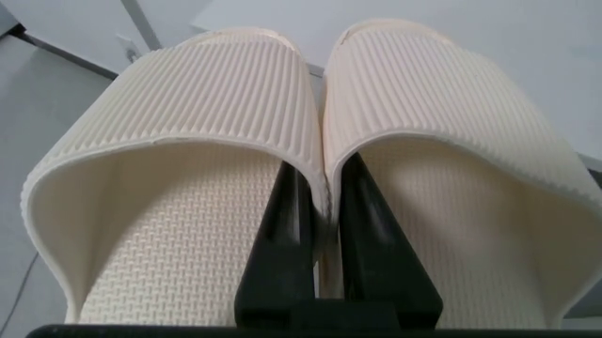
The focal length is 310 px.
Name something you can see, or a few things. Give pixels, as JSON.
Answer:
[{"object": "slippers", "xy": [226, 122]}]

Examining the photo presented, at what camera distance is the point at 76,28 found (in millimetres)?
753

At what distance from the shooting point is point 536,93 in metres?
0.322

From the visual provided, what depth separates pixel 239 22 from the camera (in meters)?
0.462
